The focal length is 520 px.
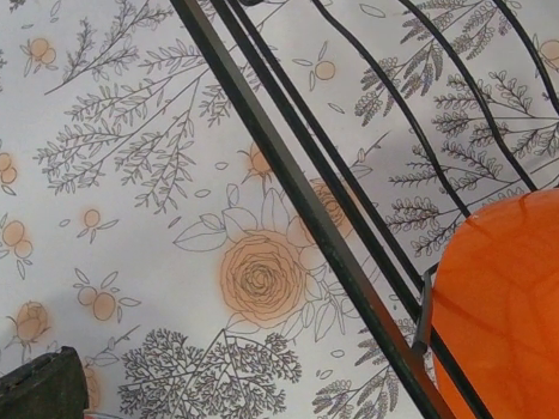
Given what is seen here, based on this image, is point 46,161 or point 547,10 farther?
point 46,161

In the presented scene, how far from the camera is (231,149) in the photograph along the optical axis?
0.795ft

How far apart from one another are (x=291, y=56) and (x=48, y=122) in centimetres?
12.7

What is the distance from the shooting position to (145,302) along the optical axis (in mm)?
246

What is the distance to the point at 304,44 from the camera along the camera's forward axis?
23.8 cm

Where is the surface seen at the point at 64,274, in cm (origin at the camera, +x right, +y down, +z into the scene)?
(-10.3, 3.1, 25.7)

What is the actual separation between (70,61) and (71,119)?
0.030 m

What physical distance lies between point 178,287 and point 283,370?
60 millimetres

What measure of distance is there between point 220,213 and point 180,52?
0.268 ft

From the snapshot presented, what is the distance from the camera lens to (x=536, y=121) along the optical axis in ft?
0.696

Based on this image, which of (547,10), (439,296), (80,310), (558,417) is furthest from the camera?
(80,310)

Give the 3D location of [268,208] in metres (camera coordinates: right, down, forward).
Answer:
(-0.005, -0.001, 0.236)

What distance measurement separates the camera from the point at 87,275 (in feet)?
0.832

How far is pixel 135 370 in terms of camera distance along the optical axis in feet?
0.802

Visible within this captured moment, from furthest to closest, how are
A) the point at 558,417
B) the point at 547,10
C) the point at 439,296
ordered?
1. the point at 547,10
2. the point at 439,296
3. the point at 558,417

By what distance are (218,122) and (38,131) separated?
0.310ft

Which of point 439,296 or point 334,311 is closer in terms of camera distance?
point 439,296

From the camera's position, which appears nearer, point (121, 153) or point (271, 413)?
point (271, 413)

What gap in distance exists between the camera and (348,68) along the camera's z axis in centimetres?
23.2

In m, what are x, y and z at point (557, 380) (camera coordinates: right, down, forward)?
(0.064, 0.039, 0.116)

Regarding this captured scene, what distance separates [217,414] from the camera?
9.23 inches

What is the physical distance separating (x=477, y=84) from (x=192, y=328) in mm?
167

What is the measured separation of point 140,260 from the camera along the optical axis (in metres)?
0.248
